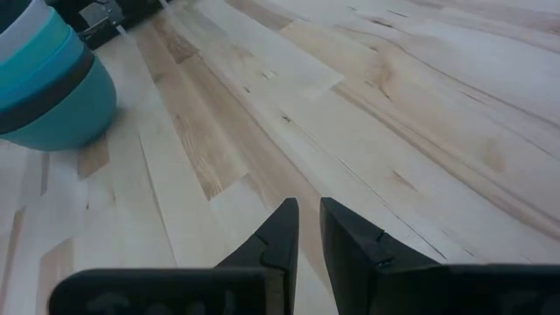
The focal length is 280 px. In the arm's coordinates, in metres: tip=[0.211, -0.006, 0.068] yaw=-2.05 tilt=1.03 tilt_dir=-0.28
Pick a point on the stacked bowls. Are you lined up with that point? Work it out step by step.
Stacked bowls: at (48, 87)
Where the gripper would land if lowered straight down: (343, 270)
Offset right in the picture ≈ -0.276 m
Offset up in the picture ≈ 0.187 m
Picture right, in the arm's axes = (cos(yaw), sin(yaw)) = (cos(-2.05), sin(-2.05)) = (-0.461, -0.887)
Picture up, in the arm's axes = (-sin(yaw), cos(yaw)) = (0.887, -0.461)
Move = offset right * picture right + offset up * picture up = -0.276 * (-0.461, -0.887) + 0.187 * (0.887, -0.461) = (0.293, 0.159) m
Target = tip + move = (0.211, -0.006) + (0.293, 0.159) = (0.504, 0.153) m
Distance to move = sqrt(0.293^2 + 0.159^2) = 0.333 m
Lined up (within 0.02 m)? 0.333 >= 0.02, so no
